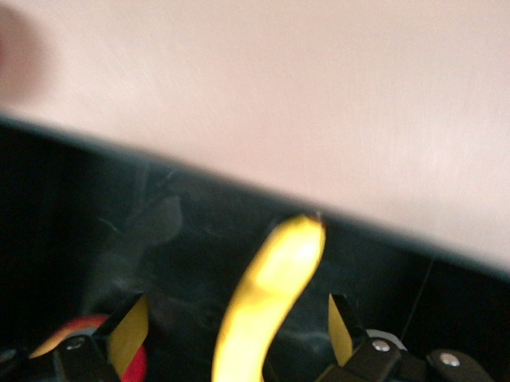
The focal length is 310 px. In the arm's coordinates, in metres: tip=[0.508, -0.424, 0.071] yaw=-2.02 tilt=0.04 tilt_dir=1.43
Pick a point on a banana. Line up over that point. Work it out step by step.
Banana: pixel (267, 302)
Where the gripper would land: (245, 279)
Error right in the picture ≈ 0.015 m
Error up in the picture ≈ -0.012 m
Picture right, in the arm's axes = (cos(yaw), sin(yaw)) = (cos(-2.02), sin(-2.02)) = (-0.434, -0.901)
Picture up, in the arm's axes = (-sin(yaw), cos(yaw)) = (0.901, -0.434)
Move = error right * picture right + error up * picture up = 0.015 * (-0.434, -0.901) + (-0.012) * (0.901, -0.434) = (-0.017, -0.008) m
Target = tip + move = (0.508, -0.424) + (-0.017, -0.008) = (0.491, -0.432) m
Distance to move = sqrt((-0.017)^2 + (-0.008)^2) = 0.019 m
Lined up before moving (within 0.02 m)? 0.019 < 0.02, so yes
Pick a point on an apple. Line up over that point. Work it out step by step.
Apple: pixel (79, 329)
Where the gripper would land: (245, 279)
Error right in the picture ≈ -0.115 m
Error up in the picture ≈ -0.032 m
Picture right, in the arm's axes = (cos(yaw), sin(yaw)) = (cos(-2.02), sin(-2.02)) = (-0.434, -0.901)
Picture up, in the arm's axes = (-sin(yaw), cos(yaw)) = (0.901, -0.434)
Move = error right * picture right + error up * picture up = -0.115 * (-0.434, -0.901) + (-0.032) * (0.901, -0.434) = (0.021, 0.118) m
Target = tip + move = (0.508, -0.424) + (0.021, 0.118) = (0.529, -0.306) m
Distance to move = sqrt(0.021^2 + 0.118^2) = 0.120 m
Lined up before moving (within 0.02 m)? 0.120 >= 0.02, so no
